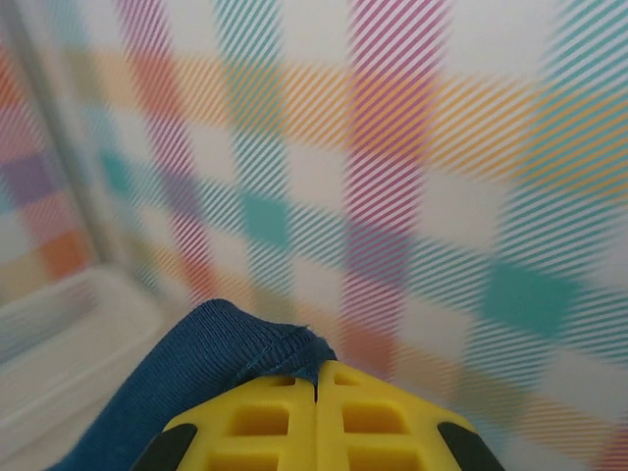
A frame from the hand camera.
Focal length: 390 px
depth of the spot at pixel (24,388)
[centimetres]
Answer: In camera coordinates, the spot at pixel (24,388) has a depth of 66.7 centimetres.
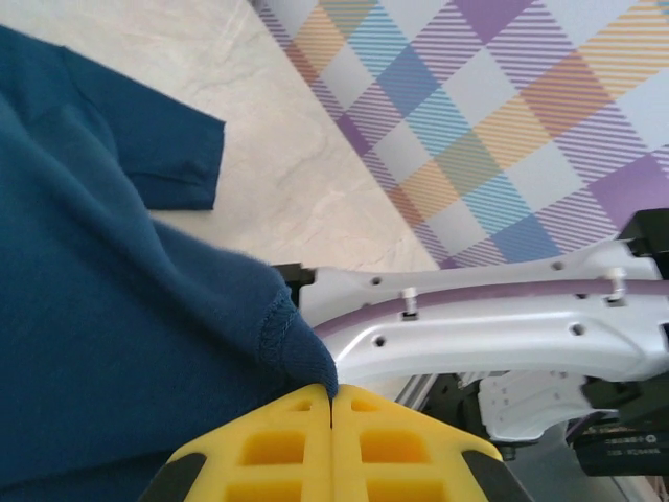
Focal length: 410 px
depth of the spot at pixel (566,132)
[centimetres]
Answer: In camera coordinates, the spot at pixel (566,132) has a depth of 60.2 centimetres.
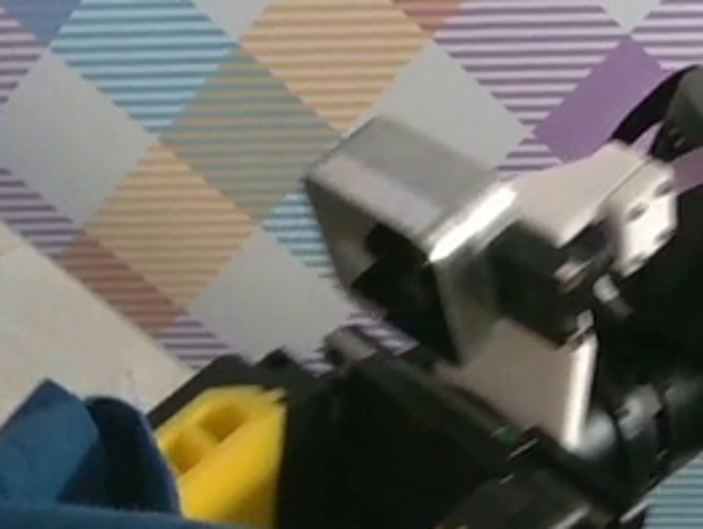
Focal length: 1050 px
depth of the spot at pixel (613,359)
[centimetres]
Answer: In camera coordinates, the spot at pixel (613,359) has a depth of 28.0 centimetres.
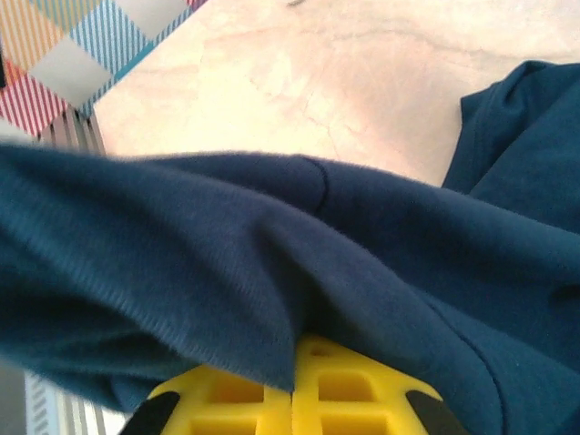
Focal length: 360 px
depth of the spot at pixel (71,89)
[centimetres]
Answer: In camera coordinates, the spot at pixel (71,89) has a depth of 58.4 centimetres.
